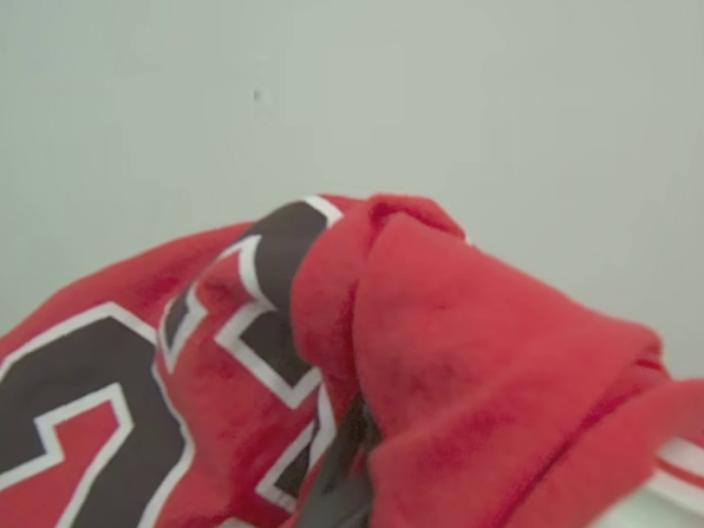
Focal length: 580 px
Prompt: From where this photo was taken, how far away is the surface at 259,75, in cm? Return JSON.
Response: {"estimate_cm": 54.9}

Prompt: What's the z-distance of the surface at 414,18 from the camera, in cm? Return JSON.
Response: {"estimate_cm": 53.5}

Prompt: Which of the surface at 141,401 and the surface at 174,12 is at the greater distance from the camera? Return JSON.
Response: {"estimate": "surface at 174,12"}

